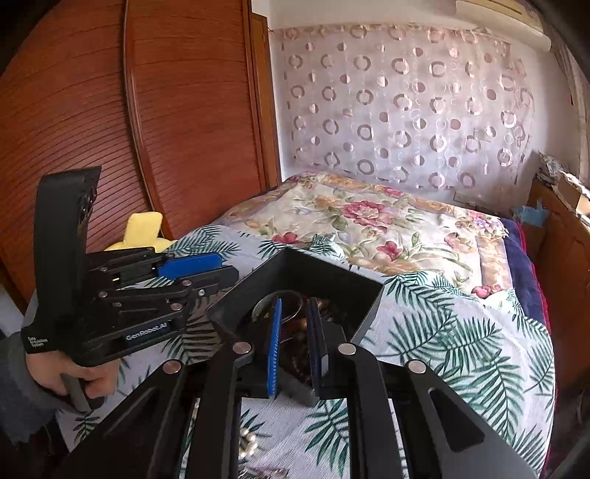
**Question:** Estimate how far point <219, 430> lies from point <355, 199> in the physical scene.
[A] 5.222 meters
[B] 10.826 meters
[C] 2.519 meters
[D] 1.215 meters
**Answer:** [D] 1.215 meters

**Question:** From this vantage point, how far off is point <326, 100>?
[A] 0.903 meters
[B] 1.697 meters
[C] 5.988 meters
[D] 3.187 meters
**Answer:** [B] 1.697 meters

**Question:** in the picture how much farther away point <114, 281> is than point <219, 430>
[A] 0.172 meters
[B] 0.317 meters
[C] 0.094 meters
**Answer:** [C] 0.094 meters

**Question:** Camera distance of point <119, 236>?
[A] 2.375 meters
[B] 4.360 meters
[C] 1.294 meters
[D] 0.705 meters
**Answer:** [D] 0.705 meters

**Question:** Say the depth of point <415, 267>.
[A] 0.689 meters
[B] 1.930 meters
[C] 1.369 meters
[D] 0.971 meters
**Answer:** [A] 0.689 meters

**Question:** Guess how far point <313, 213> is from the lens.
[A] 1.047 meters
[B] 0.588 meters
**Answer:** [A] 1.047 meters

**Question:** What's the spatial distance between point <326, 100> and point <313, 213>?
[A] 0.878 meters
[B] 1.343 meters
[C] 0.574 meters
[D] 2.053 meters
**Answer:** [B] 1.343 meters

